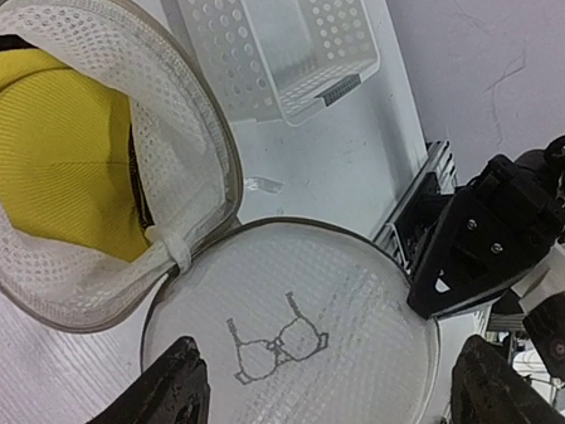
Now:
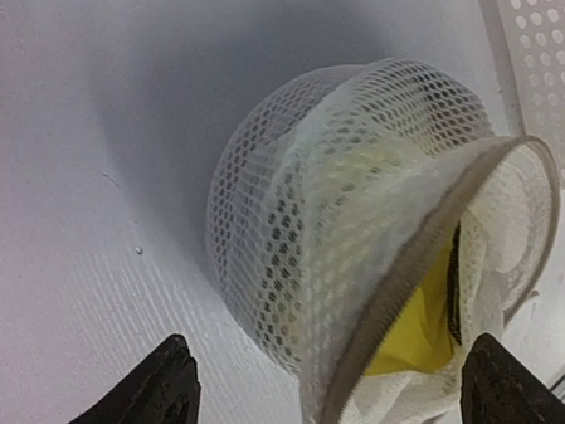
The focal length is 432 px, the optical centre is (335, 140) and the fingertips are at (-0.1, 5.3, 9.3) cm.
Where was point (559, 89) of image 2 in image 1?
[221, 31]
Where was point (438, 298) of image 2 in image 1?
[124, 203]
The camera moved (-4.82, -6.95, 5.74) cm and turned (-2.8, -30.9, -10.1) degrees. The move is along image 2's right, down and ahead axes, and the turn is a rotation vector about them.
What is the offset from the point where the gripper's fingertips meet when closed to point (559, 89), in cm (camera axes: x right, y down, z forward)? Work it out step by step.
Match in image 1: (221, 31)
Lens distortion: large, but it mostly cancels out here
Corrected for the turn = (221, 31) rotated by (2.8, 30.9, 10.1) degrees = (483, 8)
Parallax in y = 8 − 89 = -81 px
Pixels from centre = 8 − 140 = -132 px
Depth = (focal length × move down − pixels from centre × move ahead) ÷ parallax = (432 × (-6.95) − (-132) × 5.74) ÷ (-81) = (-3002.4 − (-757.68)) ÷ (-81) = -2244.72 ÷ (-81) = 27.7 cm
Right of the camera ≈ 15.9 cm
Down from the camera ≈ -3.6 cm
Offset = (right, down, depth) − fingertips = (15.9, -3.6, 27.7) − (-0.1, 5.3, 9.3) = (16.0, -8.9, 18.4) cm
Between the fingers? no
